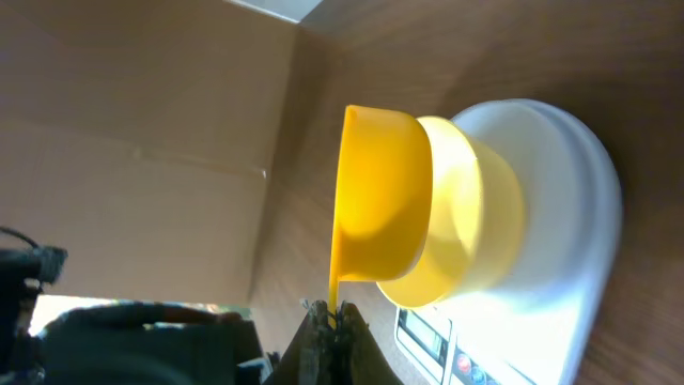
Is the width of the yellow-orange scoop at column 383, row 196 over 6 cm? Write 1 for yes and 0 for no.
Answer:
0
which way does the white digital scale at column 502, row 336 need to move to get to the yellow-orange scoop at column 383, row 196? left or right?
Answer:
Left.
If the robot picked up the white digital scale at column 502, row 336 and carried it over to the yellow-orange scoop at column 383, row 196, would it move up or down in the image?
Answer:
Up.
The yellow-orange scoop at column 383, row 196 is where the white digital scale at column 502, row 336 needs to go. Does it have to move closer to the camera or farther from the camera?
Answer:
Closer.
